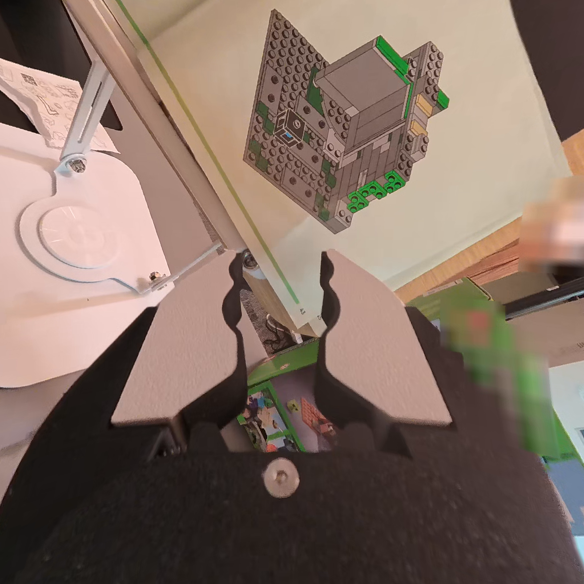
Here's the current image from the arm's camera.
In this image, is the spot at pixel (283, 31) over 200 mm away from the camera? No.
In this image, is the green set box at (272, 414) over 530 mm away from the camera? No.
In this image, is the folded paper sheet at (38, 93) over 200 mm away from the camera? Yes.
In this image, is the spot at pixel (191, 302) over 50 mm away from the camera? Yes.
In this image, is the spot at pixel (525, 552) over 21 mm away from the camera? Yes.
What distance separates the spot at pixel (22, 168) from the camera? Reply in plain English. Relative to the camera, the spot at pixel (22, 168) sits at a depth of 239 mm.
What's the range from the camera to the spot at pixel (124, 11)? Reply in plain English. The depth at the spot at pixel (124, 11) is 141 mm.
